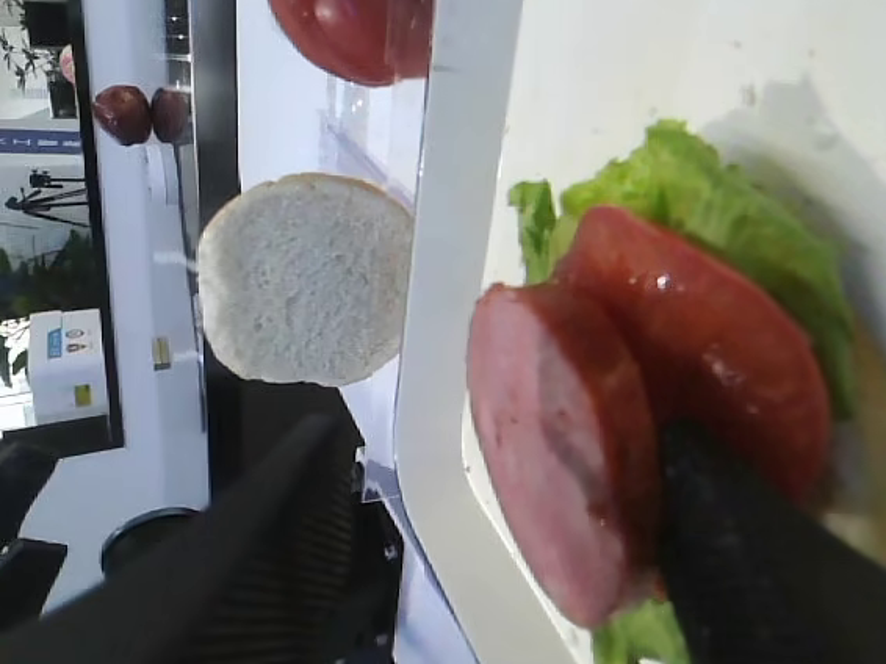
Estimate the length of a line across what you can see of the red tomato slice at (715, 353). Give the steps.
Physical span ≈ 5.3 cm
Edge pixels: (564, 258), (830, 427)
Apparent span = √((830 − 564)² + (427 − 258)²) = 315 px
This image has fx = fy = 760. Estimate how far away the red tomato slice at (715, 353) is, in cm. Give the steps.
Depth = focal length × physical span ÷ apparent span = 760 × 5.3 ÷ 315 = 12.8 cm
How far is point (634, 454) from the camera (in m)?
0.10
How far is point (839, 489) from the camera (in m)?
0.12
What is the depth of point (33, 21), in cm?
346.5
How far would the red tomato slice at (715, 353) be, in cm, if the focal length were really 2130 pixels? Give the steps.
Depth = focal length × physical span ÷ apparent span = 2130 × 5.3 ÷ 315 = 35.8 cm
